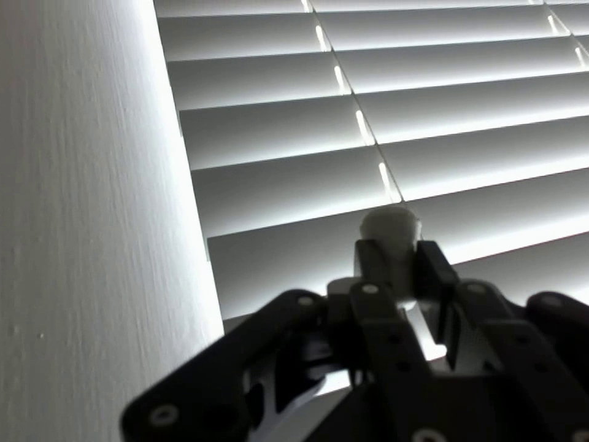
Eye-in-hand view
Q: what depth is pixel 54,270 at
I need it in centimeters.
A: 25.1 centimeters
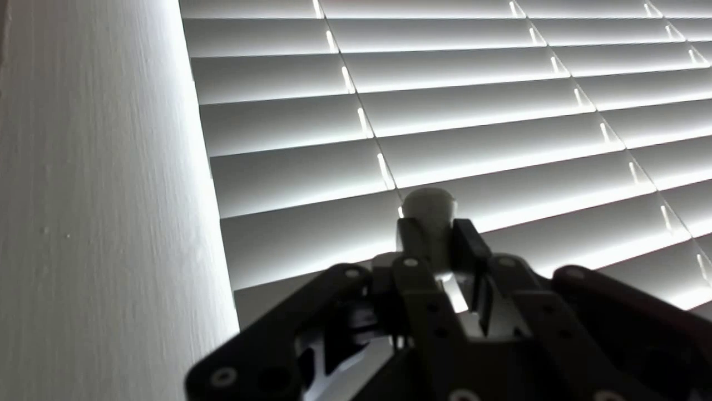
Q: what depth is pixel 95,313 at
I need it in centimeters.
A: 23.0 centimeters
